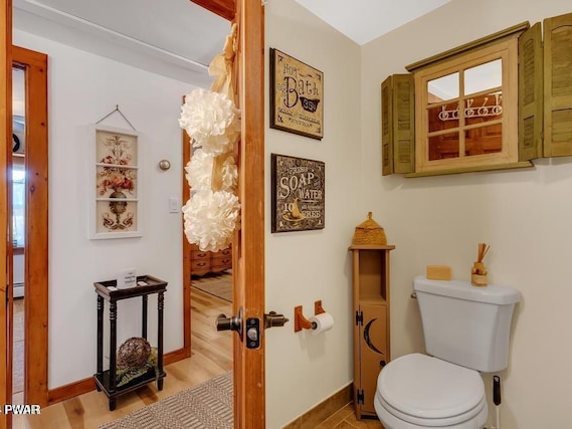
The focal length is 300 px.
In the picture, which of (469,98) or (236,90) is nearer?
(236,90)

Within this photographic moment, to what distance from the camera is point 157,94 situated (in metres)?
2.32

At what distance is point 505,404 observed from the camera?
1.49 m

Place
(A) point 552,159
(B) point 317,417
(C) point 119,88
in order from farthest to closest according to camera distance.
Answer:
(C) point 119,88 → (B) point 317,417 → (A) point 552,159

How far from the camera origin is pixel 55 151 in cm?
189

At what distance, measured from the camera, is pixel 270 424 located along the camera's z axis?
1490 mm

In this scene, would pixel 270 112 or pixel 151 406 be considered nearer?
pixel 270 112

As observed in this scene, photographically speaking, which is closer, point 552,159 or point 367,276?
point 552,159

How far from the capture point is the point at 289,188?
5.06 ft

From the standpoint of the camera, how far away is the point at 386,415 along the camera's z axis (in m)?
1.19

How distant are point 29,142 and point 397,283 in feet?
7.84

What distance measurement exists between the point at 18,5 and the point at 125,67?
66 centimetres

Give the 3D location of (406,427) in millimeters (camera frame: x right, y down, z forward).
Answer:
(444, 784, 1107)

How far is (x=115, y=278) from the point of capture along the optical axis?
212 cm

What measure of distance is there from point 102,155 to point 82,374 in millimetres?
1482

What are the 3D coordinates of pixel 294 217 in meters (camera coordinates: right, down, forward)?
(0.04, 0.02, 1.56)

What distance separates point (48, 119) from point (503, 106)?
2.56 m

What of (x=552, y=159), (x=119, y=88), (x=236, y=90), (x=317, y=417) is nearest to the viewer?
(x=236, y=90)

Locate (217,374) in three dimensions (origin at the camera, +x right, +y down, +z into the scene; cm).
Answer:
(-51, 120, 224)

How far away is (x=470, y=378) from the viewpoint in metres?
1.31

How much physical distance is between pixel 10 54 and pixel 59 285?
1537 millimetres

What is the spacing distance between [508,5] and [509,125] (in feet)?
1.92

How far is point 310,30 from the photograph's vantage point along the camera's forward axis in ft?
5.41
